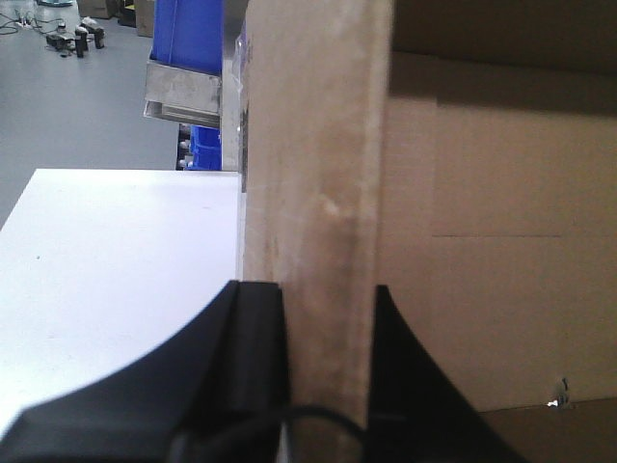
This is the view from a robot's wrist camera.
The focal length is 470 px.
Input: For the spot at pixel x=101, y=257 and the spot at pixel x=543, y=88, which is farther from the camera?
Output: the spot at pixel x=101, y=257
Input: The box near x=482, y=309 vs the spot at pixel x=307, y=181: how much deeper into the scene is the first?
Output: approx. 10.3in
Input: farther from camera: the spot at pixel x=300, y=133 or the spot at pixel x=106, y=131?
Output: the spot at pixel x=106, y=131
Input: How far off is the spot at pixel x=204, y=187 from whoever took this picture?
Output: approx. 34.4in
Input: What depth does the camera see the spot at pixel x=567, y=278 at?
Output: approx. 14.7in
